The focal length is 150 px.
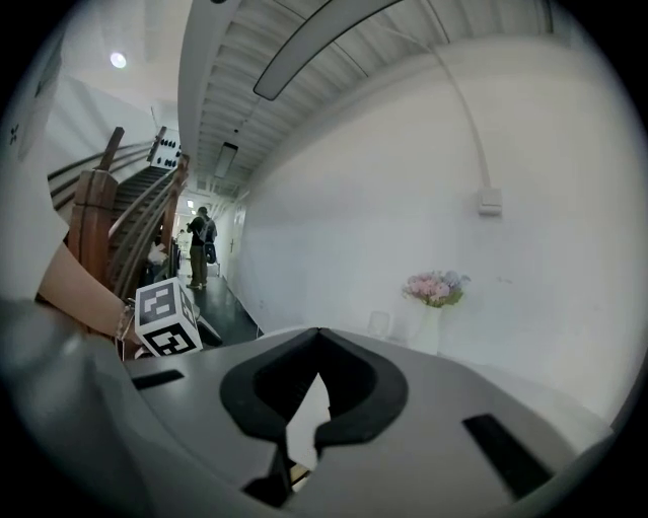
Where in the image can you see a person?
(201, 249)

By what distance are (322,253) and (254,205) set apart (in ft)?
6.49

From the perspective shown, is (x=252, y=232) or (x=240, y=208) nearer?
(x=252, y=232)

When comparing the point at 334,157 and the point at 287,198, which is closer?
the point at 334,157

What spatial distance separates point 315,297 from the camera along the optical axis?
40.44 inches

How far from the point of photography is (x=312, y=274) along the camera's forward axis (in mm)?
1073

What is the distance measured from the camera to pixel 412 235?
606 mm

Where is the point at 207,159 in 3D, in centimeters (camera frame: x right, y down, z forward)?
(-238.1, -202.5, 232.6)

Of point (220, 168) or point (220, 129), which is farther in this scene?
point (220, 168)

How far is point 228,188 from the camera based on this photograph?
3.64 m

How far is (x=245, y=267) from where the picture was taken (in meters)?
2.33

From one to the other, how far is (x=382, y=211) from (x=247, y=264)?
2.15 meters

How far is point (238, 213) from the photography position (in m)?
3.26

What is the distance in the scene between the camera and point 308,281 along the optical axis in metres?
1.10

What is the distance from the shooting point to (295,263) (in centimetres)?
125.1

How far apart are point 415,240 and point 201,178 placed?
471.8cm

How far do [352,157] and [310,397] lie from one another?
1.19 metres

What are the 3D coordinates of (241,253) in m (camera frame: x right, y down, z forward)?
(-1.492, -0.088, 2.585)
